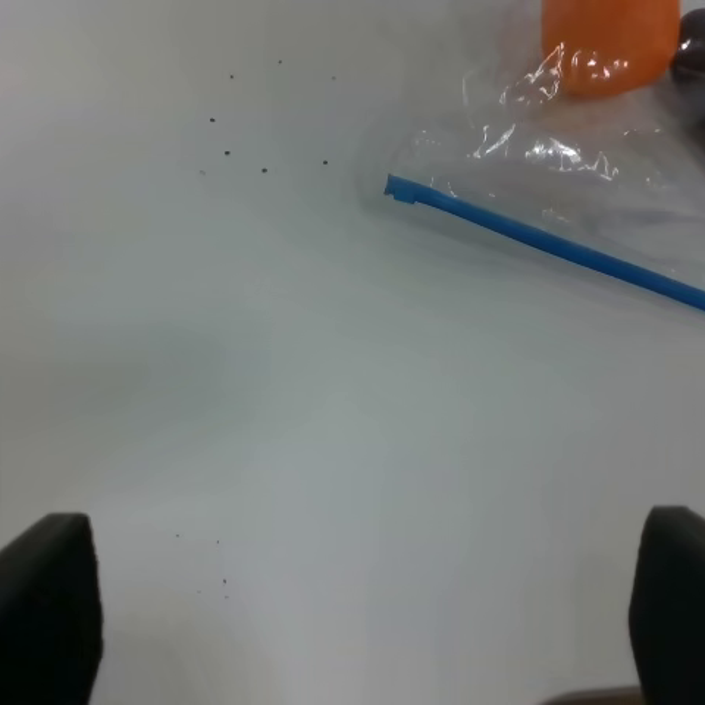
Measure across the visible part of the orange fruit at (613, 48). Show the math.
Physical size: about 7.2 cm
Opposite edges: (542, 48), (676, 48)
Size in pixels = 676 - 542 = 134 px
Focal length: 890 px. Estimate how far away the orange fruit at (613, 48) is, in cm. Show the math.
Distance = focal length * physical size / size in pixels = 890 * 7.2 / 134 = 47.8 cm
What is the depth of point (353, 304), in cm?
45.3
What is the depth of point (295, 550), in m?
0.408
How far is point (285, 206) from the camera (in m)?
0.467
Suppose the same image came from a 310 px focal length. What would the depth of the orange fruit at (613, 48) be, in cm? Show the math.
Distance = focal length * physical size / size in pixels = 310 * 7.2 / 134 = 16.7 cm
